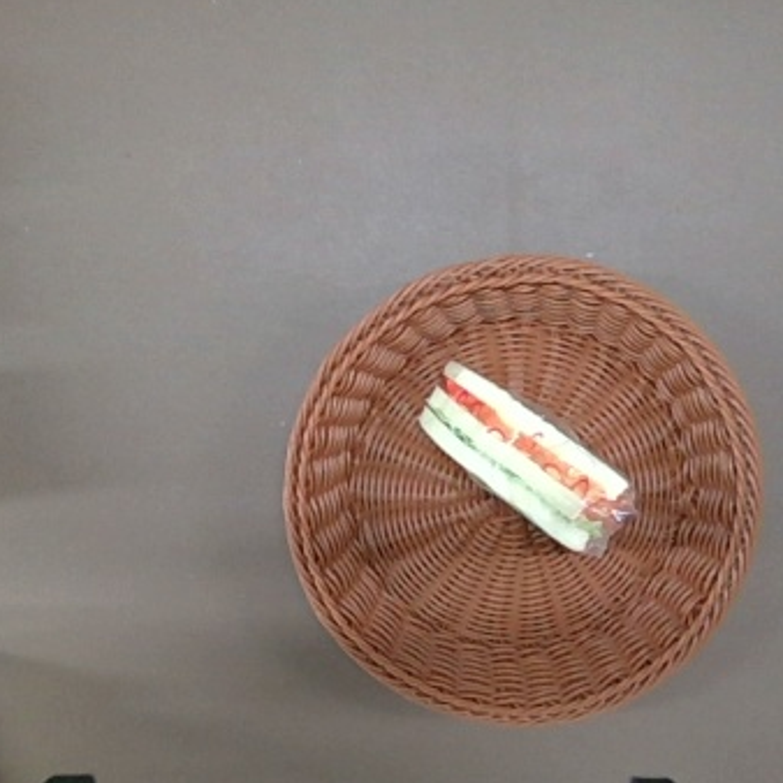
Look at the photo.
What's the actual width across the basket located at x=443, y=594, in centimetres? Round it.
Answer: Best guess: 29 centimetres.
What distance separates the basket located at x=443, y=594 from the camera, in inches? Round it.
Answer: It's roughly 24 inches from the lens.
